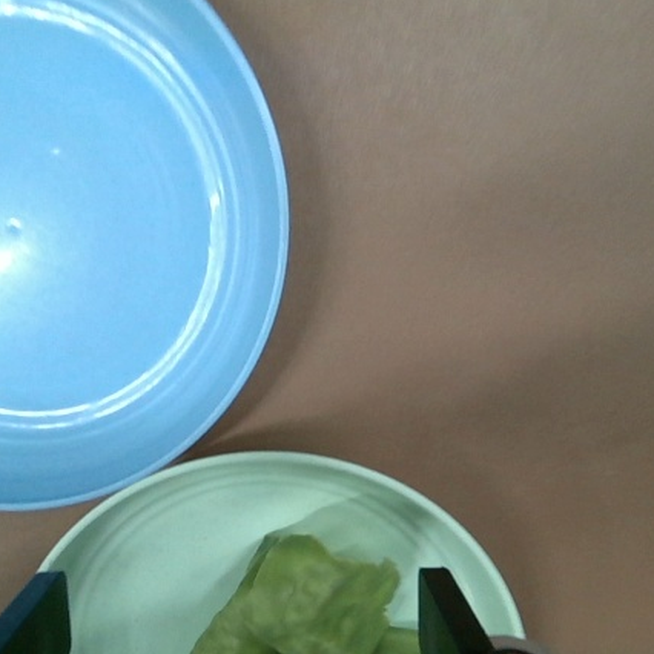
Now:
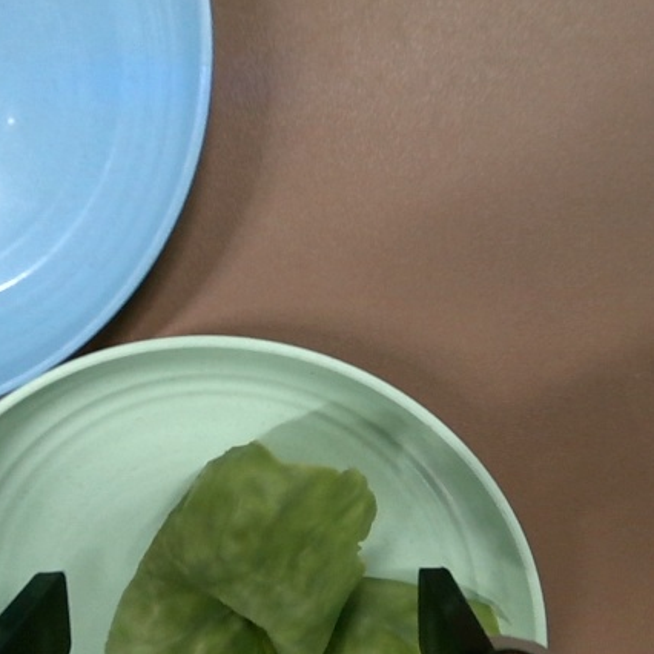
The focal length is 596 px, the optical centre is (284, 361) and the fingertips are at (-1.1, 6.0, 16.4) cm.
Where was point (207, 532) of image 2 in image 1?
[274, 604]
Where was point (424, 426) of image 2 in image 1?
[438, 520]
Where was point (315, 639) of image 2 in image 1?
out of view
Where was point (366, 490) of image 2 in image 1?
[394, 571]
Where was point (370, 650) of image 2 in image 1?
out of view
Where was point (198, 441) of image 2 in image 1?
[258, 519]
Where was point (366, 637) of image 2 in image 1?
out of view
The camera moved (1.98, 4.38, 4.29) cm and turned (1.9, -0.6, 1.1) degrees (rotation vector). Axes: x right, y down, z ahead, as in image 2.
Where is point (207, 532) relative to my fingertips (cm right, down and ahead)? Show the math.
Match in image 1: (274, 604)
Lens distortion: small
Corrected for the turn = (274, 604) rotated by (-1.9, 0.6, -1.1) degrees = (285, 627)
Disparity in y = 627 − 532 = 95 px
Pixels from centre = 627 − 361 = 266 px
Depth = (focal length × move down − pixels from centre × move ahead) / disparity = (596 × 4.38 − 266 × 4.29) / 95 = (2610.48 − 1141.14) / 95 = 1469.34 / 95 = 15.5 cm
Right of the camera = (x − centre x) × depth / focal length = (207 − 284) × 15.5 / 596 = -2.0 cm
Down from the camera = (y − centre y) × depth / focal length = (532 − 361) × 15.5 / 596 = 4.4 cm
Offset = (right, down, depth) − fingertips = (-2.0, 4.4, 15.5) − (-1.1, 6.0, 16.4) = (-0.9, -1.6, -0.9) cm
Would the fingertips close on that exact spot? maybe
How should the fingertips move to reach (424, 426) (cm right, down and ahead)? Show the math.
Match in image 1: (438, 520)
Lens distortion: small
Corrected for the turn = (438, 520) rotated by (-1.9, 0.6, -1.1) degrees = (449, 539)
Disparity in y = 539 − 426 = 113 px
Pixels from centre = 539 − 361 = 178 px
Depth = (focal length × move down − pixels from centre × move ahead) / disparity = (596 × 4.38 − 178 × 4.29) / 113 = (2610.48 − 763.62) / 113 = 1846.86 / 113 = 16.3 cm
Right of the camera = (x − centre x) × depth / focal length = (424 − 284) × 16.3 / 596 = 3.8 cm
Down from the camera = (y − centre y) × depth / focal length = (426 − 361) × 16.3 / 596 = 1.8 cm
Offset = (right, down, depth) − fingertips = (3.8, 1.8, 16.3) − (-1.1, 6.0, 16.4) = (4.9, -4.2, -0.1) cm
Would the fingertips close on that exact spot? no
